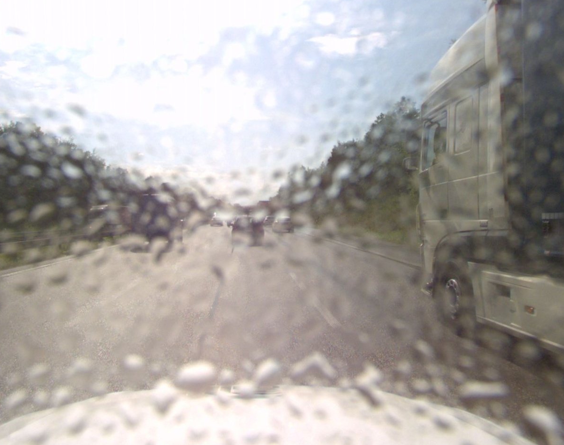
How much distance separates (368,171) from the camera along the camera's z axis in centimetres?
5646

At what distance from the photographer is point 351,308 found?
748 cm

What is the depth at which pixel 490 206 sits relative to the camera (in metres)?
5.16

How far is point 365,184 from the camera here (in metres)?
57.5

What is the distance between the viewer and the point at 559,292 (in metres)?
4.09

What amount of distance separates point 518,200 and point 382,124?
232ft

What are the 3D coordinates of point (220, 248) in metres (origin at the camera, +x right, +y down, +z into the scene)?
(-2.92, 1.19, 21.16)

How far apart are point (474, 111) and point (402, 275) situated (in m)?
6.42

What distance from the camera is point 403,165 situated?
46.9 m

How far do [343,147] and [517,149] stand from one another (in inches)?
2808

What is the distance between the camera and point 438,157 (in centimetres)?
661

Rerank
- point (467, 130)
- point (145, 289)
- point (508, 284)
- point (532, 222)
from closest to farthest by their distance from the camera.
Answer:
point (532, 222)
point (508, 284)
point (467, 130)
point (145, 289)

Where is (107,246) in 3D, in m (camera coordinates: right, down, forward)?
(-9.17, 1.26, 23.24)

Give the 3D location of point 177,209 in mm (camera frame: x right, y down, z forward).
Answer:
(-5884, -718, 25058)

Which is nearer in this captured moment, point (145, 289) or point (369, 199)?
point (145, 289)

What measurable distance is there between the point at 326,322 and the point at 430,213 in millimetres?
2157

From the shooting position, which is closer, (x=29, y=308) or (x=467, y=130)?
(x=467, y=130)

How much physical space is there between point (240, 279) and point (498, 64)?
24.2ft

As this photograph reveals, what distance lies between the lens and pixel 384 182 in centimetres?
5201

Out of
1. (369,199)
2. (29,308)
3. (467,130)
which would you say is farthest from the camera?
(369,199)

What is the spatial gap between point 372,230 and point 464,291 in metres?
34.4

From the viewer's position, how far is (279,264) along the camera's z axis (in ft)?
46.3

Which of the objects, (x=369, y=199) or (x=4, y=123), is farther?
(x=4, y=123)
